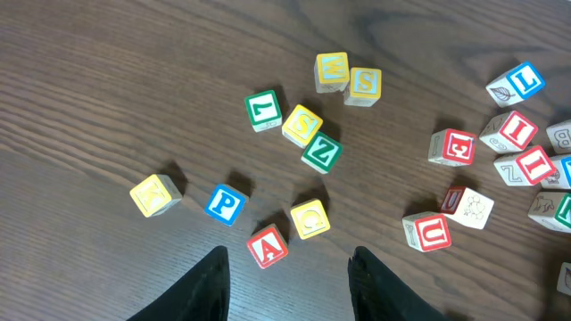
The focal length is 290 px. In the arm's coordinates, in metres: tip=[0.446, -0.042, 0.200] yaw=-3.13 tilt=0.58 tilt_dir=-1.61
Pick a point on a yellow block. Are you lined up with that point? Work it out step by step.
Yellow block: at (308, 213)
Going straight down, the gripper lands at: (279, 217)
Error right in the picture ≈ 0.026 m
Error up in the picture ≈ 0.006 m
Picture right, in the arm's axes = (cos(yaw), sin(yaw)) = (cos(-3.13), sin(-3.13)) = (-1.000, -0.012)
Picture up, in the arm's axes = (-sin(yaw), cos(yaw)) = (0.012, -1.000)
Move = error right * picture right + error up * picture up = 0.026 * (-1.000, -0.012) + 0.006 * (0.012, -1.000) = (-0.026, -0.006) m
Goal = tip + move = (0.446, -0.042) + (-0.026, -0.006) = (0.420, -0.048) m
Distance to move = sqrt((-0.026)^2 + (-0.006)^2) = 0.027 m
Lined up (within 0.02 m)? 0.027 >= 0.02, so no
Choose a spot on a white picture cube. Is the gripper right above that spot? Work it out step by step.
White picture cube: at (508, 133)
Going straight down, the gripper lands at: (279, 217)
Error right in the picture ≈ 0.222 m
Error up in the picture ≈ 0.085 m
Picture right, in the arm's axes = (cos(yaw), sin(yaw)) = (cos(-3.13), sin(-3.13)) = (-1.000, -0.012)
Picture up, in the arm's axes = (-sin(yaw), cos(yaw)) = (0.012, -1.000)
Move = error right * picture right + error up * picture up = 0.222 * (-1.000, -0.012) + 0.085 * (0.012, -1.000) = (-0.221, -0.088) m
Goal = tip + move = (0.446, -0.042) + (-0.221, -0.088) = (0.225, -0.130) m
Distance to move = sqrt((-0.221)^2 + (-0.088)^2) = 0.238 m
Lined up (within 0.02 m)? 0.238 >= 0.02, so no
